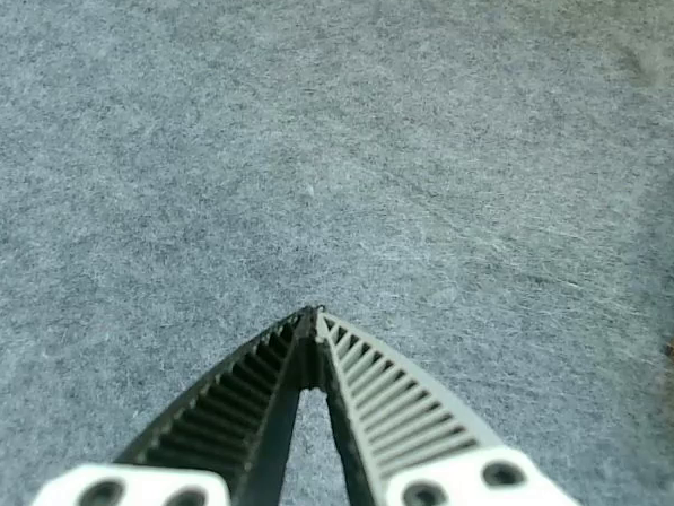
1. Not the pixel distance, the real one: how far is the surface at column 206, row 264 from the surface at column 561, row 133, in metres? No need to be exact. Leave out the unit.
0.18
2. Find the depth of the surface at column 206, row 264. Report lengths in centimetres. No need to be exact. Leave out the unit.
22
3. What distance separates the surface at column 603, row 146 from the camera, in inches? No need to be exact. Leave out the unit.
10
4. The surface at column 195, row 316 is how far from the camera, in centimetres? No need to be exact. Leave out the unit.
21
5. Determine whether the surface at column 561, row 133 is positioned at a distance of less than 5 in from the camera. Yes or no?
No.
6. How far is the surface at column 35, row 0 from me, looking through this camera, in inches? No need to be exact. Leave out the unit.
11
